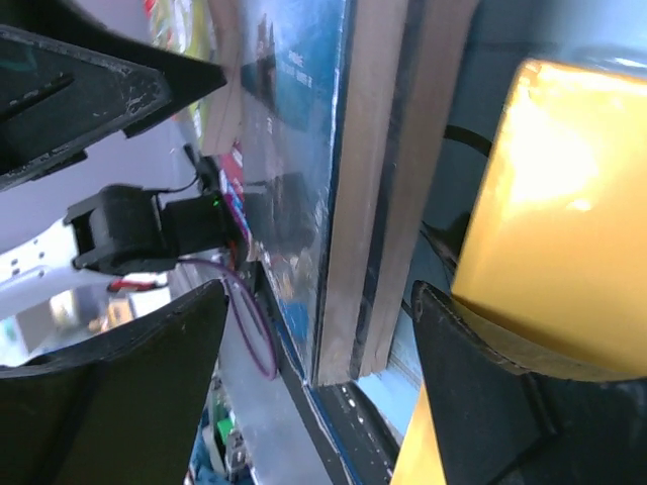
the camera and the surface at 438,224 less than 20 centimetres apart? Yes
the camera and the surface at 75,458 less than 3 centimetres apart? No
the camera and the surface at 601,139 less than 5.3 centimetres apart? No
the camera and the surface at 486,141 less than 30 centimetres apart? Yes
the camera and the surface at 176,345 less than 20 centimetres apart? Yes
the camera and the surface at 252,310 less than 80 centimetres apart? Yes
